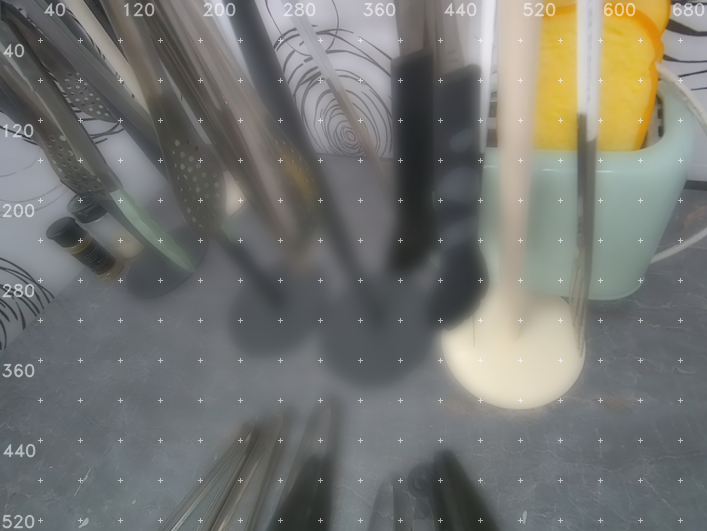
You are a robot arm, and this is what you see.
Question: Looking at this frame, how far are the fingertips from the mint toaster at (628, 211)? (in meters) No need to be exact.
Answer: Roughly 0.28 metres.

